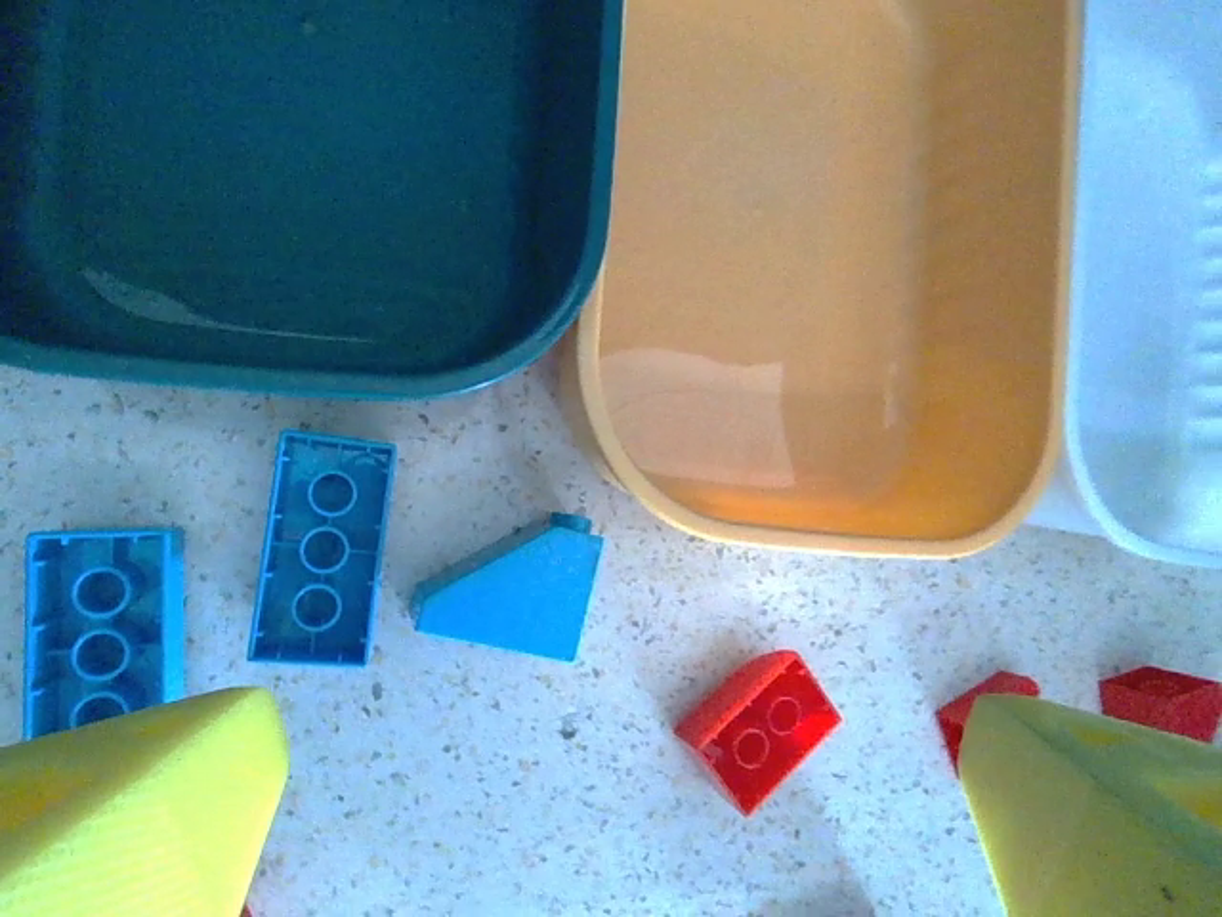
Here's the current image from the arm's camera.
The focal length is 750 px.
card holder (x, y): not visible
blue bricks pixel: (321,549)
the red brick located at (758,728) depth (centimetres): 25
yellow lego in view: no
